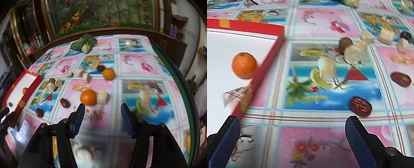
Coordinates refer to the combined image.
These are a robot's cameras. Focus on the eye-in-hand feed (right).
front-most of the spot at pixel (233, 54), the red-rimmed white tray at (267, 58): the red-rimmed white tray at (267, 58)
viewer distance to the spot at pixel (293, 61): 23.1 centimetres
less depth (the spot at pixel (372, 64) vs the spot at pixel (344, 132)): the spot at pixel (344, 132)
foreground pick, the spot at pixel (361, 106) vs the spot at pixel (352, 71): the spot at pixel (361, 106)
